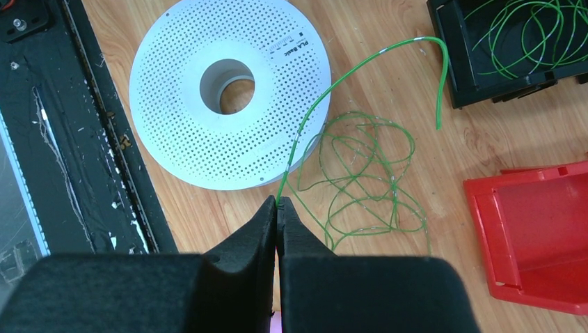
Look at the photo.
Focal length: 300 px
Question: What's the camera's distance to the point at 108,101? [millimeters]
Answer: 381 millimeters

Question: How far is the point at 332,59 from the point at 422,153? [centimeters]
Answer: 15 centimeters

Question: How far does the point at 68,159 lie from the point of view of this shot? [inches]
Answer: 14 inches

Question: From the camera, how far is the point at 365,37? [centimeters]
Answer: 34 centimeters

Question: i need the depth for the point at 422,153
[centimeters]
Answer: 33 centimeters

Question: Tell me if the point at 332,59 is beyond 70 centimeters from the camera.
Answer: No

